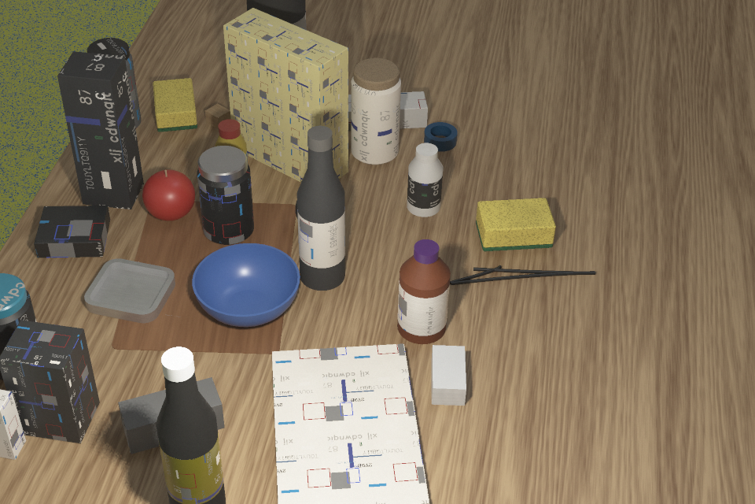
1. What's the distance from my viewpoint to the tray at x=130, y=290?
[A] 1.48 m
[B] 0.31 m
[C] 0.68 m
A
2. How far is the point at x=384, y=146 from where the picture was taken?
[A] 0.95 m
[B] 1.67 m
B
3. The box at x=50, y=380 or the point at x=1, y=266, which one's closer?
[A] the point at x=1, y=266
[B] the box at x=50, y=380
B
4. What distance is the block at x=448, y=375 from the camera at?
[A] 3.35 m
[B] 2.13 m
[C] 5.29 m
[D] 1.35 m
D
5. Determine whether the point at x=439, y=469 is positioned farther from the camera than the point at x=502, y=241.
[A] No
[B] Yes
A
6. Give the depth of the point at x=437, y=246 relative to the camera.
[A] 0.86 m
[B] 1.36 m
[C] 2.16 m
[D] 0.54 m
B
